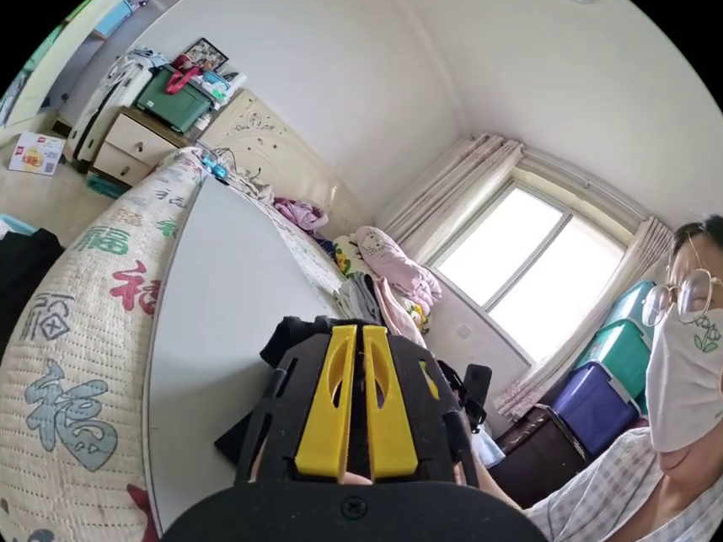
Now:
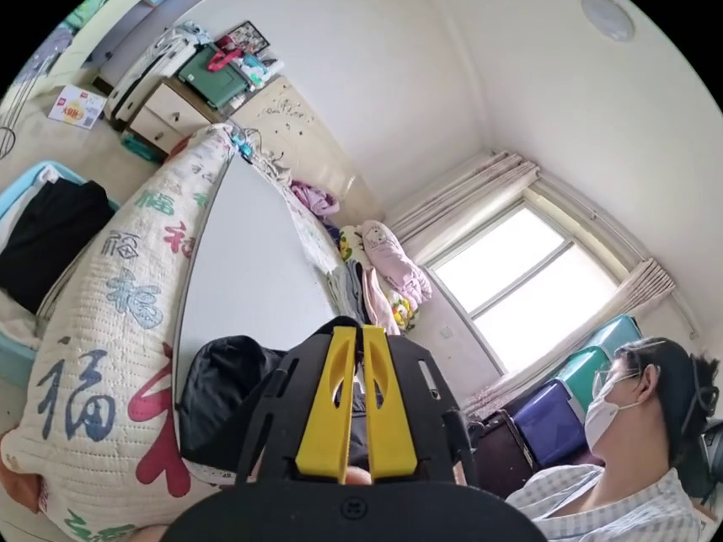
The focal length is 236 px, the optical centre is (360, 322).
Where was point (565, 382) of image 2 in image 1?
[601, 362]
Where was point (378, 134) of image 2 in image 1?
[355, 136]
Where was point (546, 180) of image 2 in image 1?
[532, 156]
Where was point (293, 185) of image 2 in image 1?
[276, 202]
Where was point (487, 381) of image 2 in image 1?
[516, 375]
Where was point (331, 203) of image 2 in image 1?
[319, 215]
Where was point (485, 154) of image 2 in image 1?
[465, 140]
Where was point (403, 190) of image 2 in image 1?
[389, 191]
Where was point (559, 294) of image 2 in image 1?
[569, 270]
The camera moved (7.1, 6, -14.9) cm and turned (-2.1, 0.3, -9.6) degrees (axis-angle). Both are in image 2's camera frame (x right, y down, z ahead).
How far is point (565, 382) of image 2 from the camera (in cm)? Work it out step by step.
In image 1: (601, 362)
Lens distortion: too large to triangulate
Depth ≈ 105.5 cm
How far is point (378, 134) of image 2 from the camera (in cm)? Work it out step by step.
In image 1: (355, 136)
Lens distortion: too large to triangulate
Depth ≈ 207.9 cm
